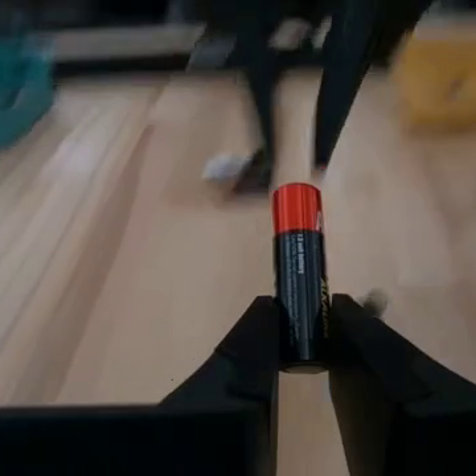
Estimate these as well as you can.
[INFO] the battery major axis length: 4.9 cm
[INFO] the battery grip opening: 1.3 cm
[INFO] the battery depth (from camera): 11.4 cm
